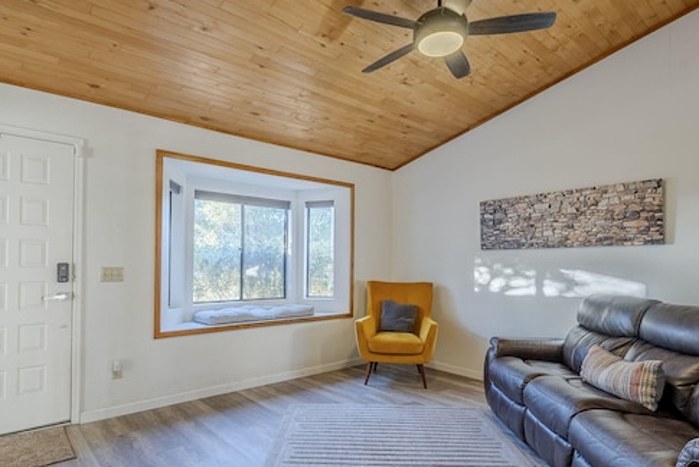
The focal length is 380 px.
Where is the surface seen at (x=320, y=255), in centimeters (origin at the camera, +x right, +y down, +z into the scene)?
(-40, 31, 507)

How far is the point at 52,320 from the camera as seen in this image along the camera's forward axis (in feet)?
9.05

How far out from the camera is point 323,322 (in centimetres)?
439

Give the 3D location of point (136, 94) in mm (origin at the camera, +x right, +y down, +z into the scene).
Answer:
(-1689, -1089, 3022)

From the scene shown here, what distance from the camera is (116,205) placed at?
3.06m

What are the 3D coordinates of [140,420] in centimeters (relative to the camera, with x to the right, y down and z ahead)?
(-165, 148, 288)

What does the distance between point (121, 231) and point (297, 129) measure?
6.16ft

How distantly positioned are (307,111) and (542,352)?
291cm

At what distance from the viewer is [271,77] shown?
3091mm

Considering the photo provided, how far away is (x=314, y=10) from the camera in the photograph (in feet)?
8.39

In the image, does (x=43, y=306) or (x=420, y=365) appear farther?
(x=420, y=365)

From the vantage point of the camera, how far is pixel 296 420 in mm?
2922

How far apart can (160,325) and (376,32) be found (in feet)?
9.64

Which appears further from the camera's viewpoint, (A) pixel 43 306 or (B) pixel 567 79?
(B) pixel 567 79

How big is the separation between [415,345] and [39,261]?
323 centimetres

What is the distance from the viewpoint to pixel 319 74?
3150 mm

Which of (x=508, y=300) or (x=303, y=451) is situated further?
(x=508, y=300)

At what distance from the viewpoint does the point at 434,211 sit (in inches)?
185

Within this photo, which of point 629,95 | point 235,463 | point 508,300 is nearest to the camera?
point 235,463

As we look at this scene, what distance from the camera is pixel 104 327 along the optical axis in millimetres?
2944

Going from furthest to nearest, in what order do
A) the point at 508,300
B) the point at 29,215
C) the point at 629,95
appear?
the point at 508,300, the point at 629,95, the point at 29,215

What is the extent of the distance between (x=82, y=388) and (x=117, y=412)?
34 cm

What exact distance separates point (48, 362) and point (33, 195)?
124 centimetres
